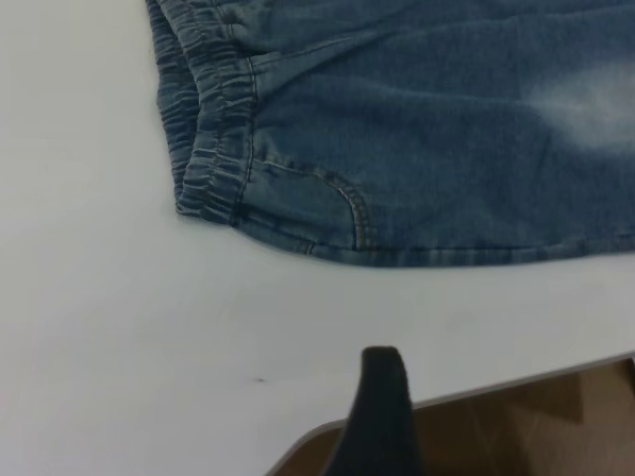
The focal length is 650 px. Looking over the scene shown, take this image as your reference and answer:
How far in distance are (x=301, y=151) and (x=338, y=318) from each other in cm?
11.2

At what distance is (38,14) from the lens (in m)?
0.475

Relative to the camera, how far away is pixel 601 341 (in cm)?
37.8

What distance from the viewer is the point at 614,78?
44.3 centimetres

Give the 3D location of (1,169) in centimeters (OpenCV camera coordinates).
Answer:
(-20.4, -4.4, 42.5)

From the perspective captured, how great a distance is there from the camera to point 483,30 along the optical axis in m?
0.452

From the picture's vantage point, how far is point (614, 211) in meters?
0.411

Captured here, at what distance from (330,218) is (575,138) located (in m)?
0.169

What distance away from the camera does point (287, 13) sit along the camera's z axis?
1.497 feet

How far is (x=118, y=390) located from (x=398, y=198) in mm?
201

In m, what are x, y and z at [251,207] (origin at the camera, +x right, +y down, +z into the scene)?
(-0.042, -0.019, 0.410)

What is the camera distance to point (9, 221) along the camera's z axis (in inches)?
16.14

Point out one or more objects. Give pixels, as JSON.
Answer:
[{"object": "brown floor", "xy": [523, 440]}]

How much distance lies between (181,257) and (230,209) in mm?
42

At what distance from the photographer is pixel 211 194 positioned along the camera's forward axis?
1.347 feet
